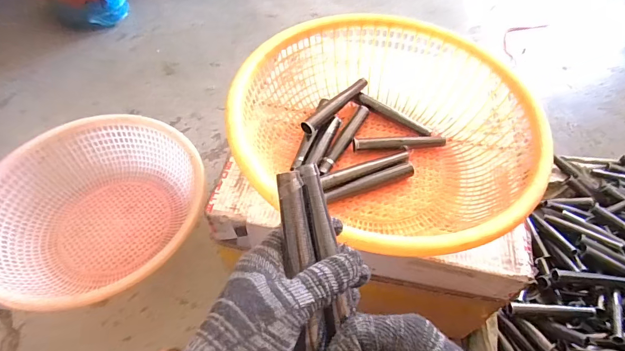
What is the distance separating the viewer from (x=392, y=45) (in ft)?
2.010

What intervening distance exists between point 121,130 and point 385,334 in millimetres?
797

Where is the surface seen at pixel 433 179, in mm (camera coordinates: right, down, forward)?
(186, 6, 564)

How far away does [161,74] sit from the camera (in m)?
1.093

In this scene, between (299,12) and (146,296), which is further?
(299,12)

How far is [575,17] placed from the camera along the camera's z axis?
4.476 feet

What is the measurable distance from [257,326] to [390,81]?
0.522m

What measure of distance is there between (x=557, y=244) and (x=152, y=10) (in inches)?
51.80

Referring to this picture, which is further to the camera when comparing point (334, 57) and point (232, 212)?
point (334, 57)

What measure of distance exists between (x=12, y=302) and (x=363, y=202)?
0.570m

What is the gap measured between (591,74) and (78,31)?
5.297 ft

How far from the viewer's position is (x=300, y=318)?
0.222m

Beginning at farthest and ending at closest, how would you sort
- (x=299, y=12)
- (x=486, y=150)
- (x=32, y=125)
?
(x=299, y=12), (x=32, y=125), (x=486, y=150)

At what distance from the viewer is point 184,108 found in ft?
3.369

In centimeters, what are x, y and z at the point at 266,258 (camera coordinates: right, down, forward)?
(-3.0, 5.5, 25.3)

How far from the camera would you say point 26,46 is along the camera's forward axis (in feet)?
3.695

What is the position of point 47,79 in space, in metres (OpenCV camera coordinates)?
(-0.714, -0.261, 1.059)

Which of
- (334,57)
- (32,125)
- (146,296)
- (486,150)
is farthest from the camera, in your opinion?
(32,125)

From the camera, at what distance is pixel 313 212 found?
10.90 inches

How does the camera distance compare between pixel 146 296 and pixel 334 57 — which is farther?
pixel 146 296

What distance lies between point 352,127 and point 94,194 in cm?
63.3

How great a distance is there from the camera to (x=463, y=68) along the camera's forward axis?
58.0 centimetres

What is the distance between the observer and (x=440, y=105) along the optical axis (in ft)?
2.021
